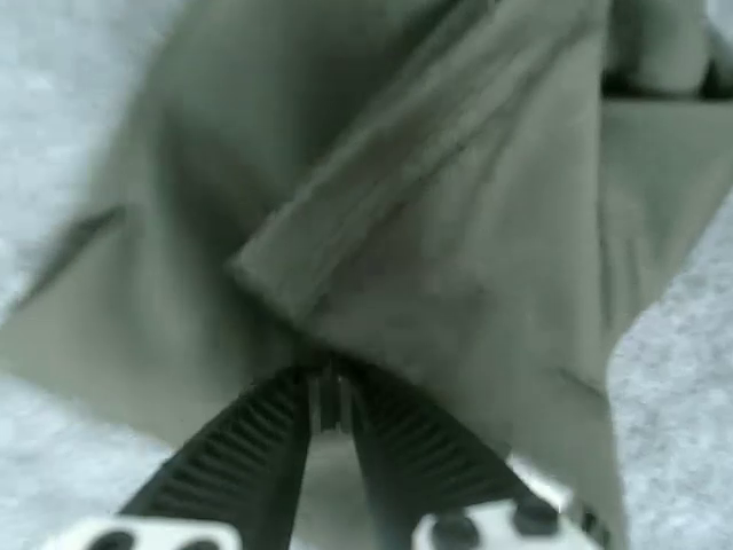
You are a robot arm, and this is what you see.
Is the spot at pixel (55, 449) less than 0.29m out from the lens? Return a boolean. True
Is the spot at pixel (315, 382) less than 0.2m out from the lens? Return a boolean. True
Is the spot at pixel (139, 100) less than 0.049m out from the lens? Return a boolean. False
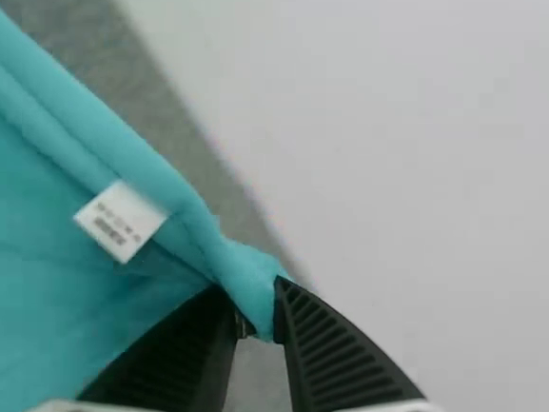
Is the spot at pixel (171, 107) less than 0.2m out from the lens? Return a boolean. False
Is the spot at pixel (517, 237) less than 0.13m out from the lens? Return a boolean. False
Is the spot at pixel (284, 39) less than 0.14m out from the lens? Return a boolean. False
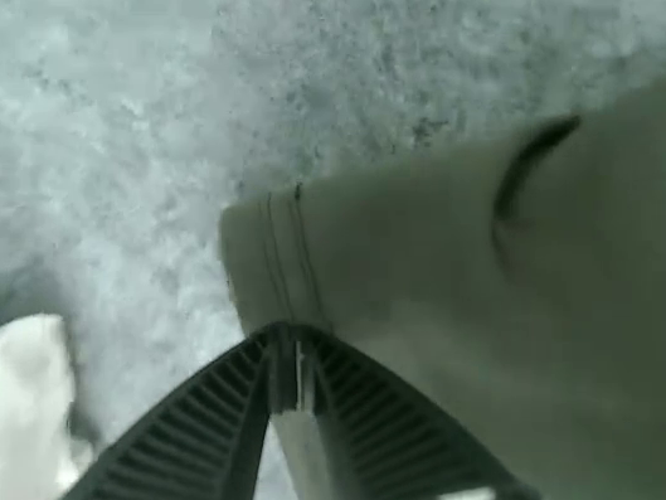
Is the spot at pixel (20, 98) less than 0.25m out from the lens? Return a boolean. True
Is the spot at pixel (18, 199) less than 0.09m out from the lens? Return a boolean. False
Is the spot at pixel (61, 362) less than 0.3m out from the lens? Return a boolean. True
